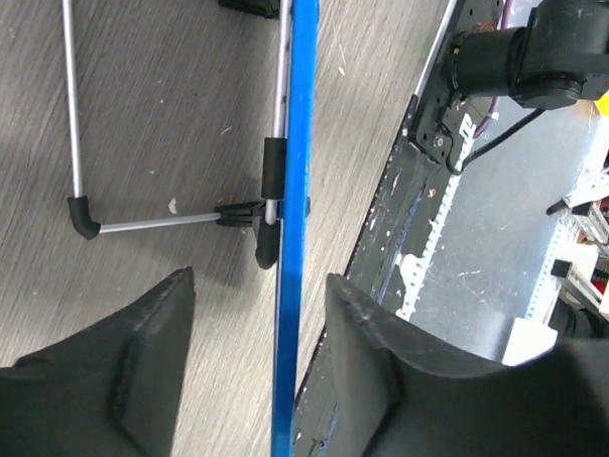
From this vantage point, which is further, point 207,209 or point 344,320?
point 207,209

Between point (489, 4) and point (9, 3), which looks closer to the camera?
point (9, 3)

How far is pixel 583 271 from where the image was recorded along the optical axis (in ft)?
2.835

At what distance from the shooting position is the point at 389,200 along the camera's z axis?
443mm

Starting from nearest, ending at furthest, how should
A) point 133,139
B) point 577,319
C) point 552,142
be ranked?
1. point 133,139
2. point 552,142
3. point 577,319

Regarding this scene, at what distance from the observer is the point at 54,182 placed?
23.3 centimetres

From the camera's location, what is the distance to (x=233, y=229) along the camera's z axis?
1.057ft

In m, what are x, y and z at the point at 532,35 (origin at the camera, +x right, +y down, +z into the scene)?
(0.193, -0.164, 0.387)

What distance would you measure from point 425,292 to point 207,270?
0.299 m

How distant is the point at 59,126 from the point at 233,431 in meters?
0.273

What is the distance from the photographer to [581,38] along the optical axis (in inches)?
14.07

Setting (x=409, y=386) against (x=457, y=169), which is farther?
(x=457, y=169)

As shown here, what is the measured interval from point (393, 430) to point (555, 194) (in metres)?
0.767

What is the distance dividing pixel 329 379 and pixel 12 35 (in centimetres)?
37.7

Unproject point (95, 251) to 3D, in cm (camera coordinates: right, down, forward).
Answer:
(-12.8, 1.4, 25.5)

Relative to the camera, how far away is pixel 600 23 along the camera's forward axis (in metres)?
0.353

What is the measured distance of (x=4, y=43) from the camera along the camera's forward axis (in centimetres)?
20.5

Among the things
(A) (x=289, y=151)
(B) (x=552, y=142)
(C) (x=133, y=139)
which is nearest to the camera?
(A) (x=289, y=151)

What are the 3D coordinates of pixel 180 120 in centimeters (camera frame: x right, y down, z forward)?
(-8.1, -7.0, 27.7)

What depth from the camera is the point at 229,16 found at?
0.287m

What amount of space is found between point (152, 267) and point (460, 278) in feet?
1.363

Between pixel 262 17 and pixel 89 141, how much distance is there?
0.495 ft

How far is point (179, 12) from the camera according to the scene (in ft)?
0.864
